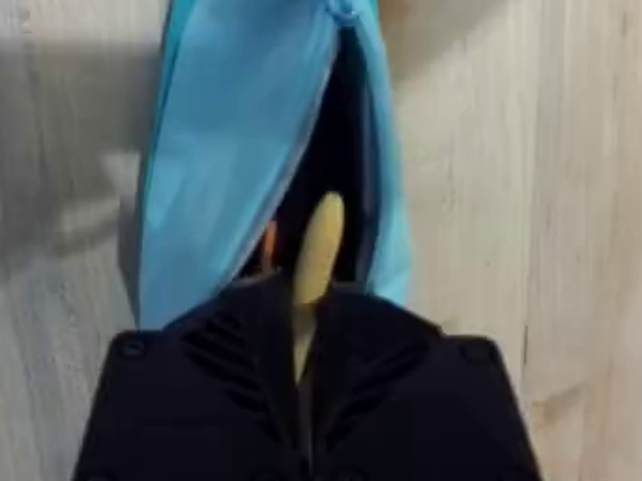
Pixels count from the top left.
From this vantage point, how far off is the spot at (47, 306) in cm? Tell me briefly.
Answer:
Roughly 26.2 cm from the viewpoint.
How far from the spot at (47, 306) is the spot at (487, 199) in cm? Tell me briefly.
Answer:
About 20.9 cm.
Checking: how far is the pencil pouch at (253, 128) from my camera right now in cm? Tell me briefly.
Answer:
Somewhere near 20.3 cm.
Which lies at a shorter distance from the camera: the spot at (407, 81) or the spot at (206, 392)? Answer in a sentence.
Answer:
The spot at (206, 392) is closest.
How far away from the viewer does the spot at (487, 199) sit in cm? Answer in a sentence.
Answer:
The spot at (487, 199) sits about 34.2 cm away.
